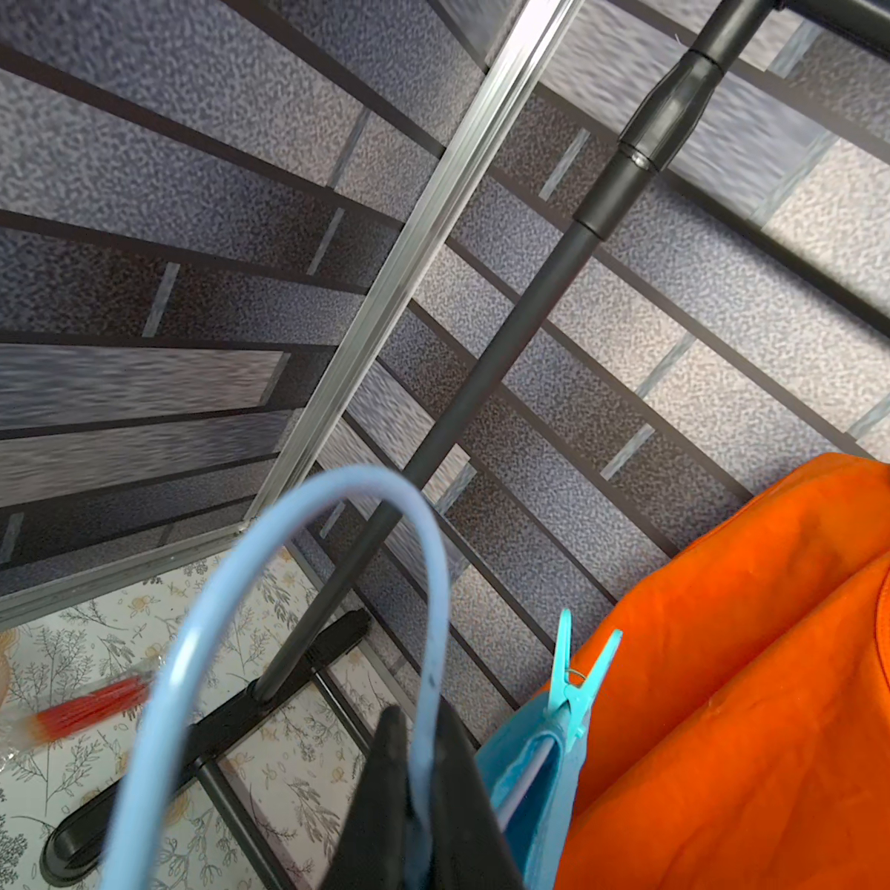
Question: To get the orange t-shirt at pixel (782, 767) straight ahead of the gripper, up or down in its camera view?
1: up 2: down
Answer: 2

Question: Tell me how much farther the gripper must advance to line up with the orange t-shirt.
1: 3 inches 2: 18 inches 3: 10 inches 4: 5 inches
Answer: 4

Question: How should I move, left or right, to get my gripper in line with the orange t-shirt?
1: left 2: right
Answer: 2

